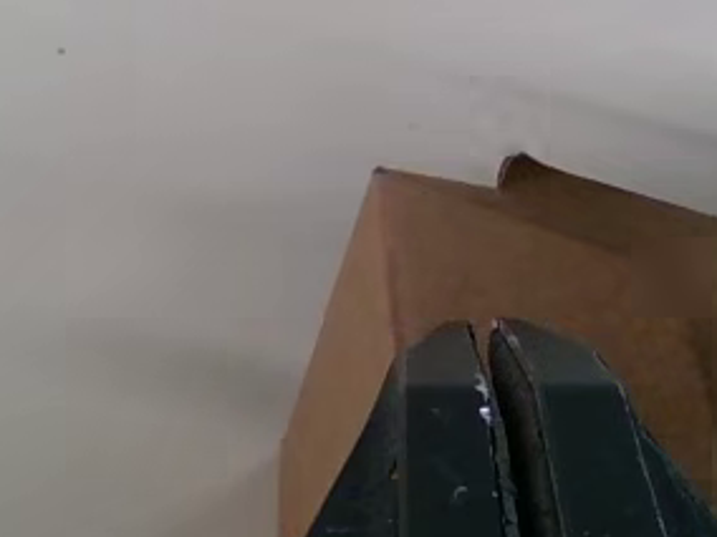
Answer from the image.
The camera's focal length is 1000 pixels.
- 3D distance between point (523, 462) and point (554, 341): 0.017 m
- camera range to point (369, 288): 0.115 m
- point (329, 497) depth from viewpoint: 0.071 m
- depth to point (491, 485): 0.066 m
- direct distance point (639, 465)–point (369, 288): 0.053 m
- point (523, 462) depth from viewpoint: 0.070 m
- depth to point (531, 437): 0.070 m
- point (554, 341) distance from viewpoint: 0.083 m
